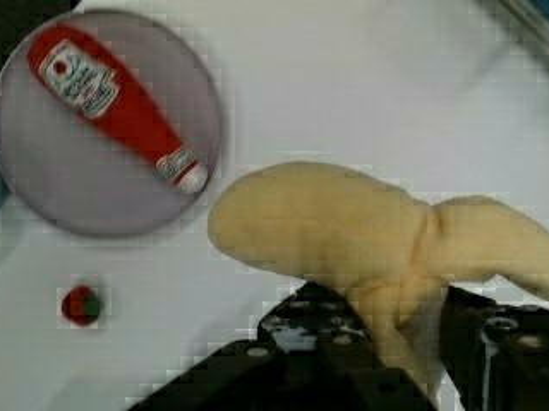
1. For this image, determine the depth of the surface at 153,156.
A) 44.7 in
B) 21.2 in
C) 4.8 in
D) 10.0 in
B
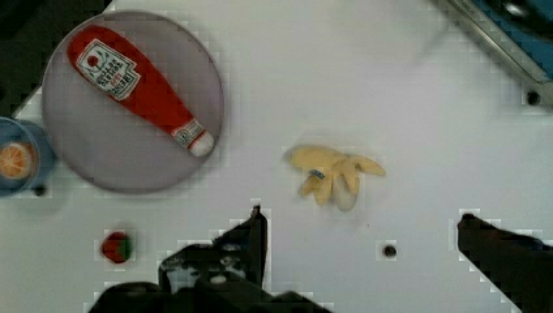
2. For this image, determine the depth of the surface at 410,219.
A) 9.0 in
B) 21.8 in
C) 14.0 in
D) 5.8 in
B
